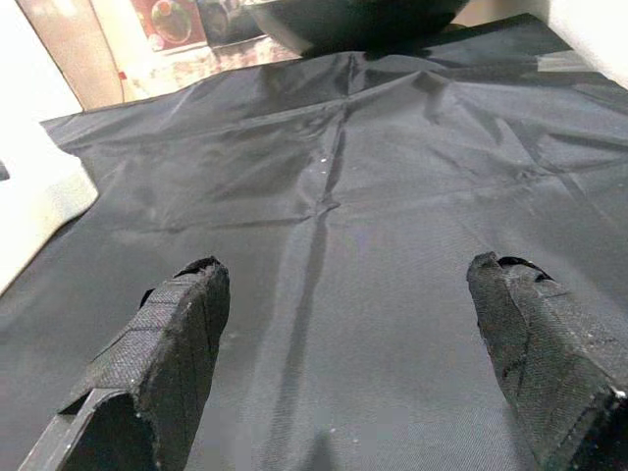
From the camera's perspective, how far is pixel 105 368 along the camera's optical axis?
62mm

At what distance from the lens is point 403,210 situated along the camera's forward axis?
0.249 metres

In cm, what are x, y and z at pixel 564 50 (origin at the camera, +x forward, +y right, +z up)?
(35.3, 22.2, 16.1)

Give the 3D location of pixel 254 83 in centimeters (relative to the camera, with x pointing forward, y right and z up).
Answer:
(49.9, -7.8, 18.6)

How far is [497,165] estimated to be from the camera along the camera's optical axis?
0.851 ft

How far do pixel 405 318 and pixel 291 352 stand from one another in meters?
0.057

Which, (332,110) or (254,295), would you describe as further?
(332,110)

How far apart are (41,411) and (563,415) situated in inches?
8.74

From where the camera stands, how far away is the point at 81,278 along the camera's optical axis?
268 millimetres

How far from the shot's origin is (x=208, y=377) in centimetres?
8.8

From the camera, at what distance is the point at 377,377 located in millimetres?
170

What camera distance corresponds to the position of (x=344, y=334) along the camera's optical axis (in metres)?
0.190

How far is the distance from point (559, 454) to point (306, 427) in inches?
4.34

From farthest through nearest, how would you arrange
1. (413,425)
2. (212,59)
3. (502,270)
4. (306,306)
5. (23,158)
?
1. (212,59)
2. (23,158)
3. (306,306)
4. (413,425)
5. (502,270)

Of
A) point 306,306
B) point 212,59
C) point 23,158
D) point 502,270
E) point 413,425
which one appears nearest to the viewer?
point 502,270

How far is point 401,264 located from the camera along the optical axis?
0.215 meters

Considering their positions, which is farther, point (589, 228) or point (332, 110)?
point (332, 110)

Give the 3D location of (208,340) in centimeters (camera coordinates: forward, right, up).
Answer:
(8.9, -2.4, -2.5)

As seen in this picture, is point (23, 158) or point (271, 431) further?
point (23, 158)

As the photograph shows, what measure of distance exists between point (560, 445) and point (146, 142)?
0.461m

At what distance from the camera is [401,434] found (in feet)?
0.492

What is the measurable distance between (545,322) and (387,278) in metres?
0.140

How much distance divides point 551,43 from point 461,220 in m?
0.258
